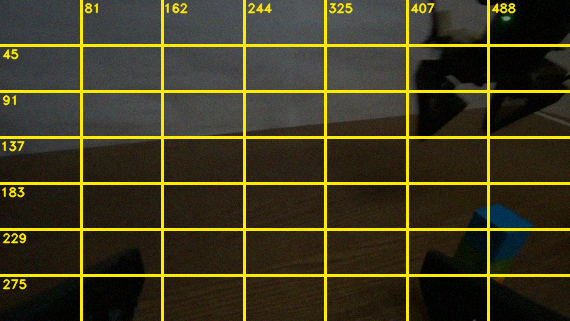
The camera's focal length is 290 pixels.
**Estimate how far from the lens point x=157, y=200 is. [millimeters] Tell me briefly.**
Somewhere near 426 millimetres.

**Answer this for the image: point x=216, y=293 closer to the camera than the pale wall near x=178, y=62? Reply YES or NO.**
YES

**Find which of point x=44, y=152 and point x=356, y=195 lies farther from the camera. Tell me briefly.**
The more distant is point x=44, y=152.

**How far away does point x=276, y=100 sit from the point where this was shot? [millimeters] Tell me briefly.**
652 millimetres, roughly.

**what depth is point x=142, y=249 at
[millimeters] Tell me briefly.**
Its depth is about 341 millimetres.

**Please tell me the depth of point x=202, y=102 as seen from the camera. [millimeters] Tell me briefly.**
It's about 603 millimetres away.

